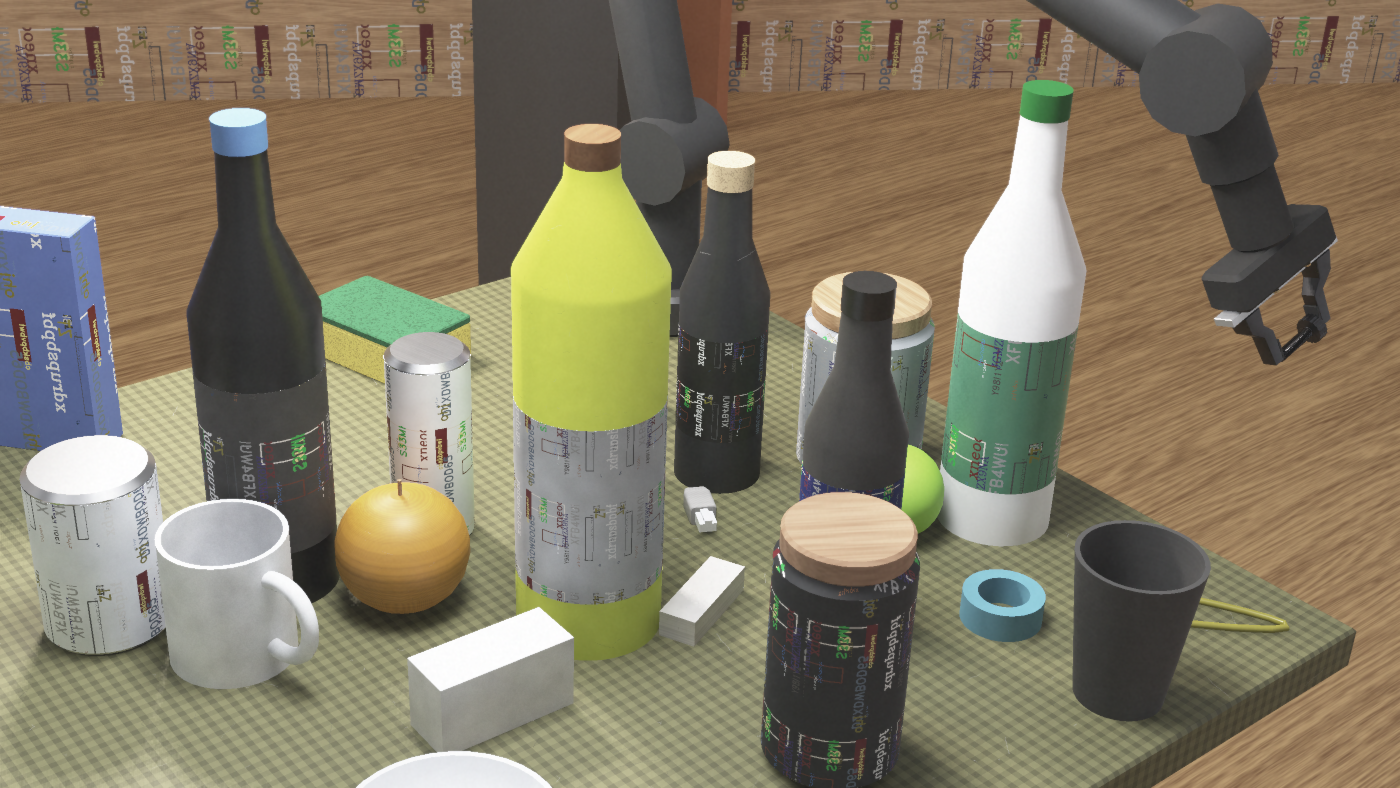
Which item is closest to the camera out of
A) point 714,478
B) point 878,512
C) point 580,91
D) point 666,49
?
point 878,512

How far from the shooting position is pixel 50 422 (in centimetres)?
124.9

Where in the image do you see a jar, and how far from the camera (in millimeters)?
(839, 640), 927 millimeters

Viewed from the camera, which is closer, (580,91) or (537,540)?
(537,540)

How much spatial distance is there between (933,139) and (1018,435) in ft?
10.50

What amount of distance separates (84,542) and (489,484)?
0.30 meters

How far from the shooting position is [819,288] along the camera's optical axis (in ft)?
4.05

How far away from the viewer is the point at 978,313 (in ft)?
3.73

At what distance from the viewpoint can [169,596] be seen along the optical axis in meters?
1.02

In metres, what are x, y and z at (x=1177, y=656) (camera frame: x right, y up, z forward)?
(0.269, -0.148, 1.028)

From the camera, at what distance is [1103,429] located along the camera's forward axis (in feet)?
10.07

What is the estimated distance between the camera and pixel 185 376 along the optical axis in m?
1.37

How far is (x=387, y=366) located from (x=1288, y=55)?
406.3cm

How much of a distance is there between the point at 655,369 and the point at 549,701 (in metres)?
0.20

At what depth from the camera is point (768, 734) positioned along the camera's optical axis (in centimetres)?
98.5

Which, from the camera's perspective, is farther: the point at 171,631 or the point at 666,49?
the point at 666,49

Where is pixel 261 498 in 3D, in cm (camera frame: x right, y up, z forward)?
(-25.6, -6.1, 106.8)

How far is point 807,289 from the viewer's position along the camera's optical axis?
3519mm
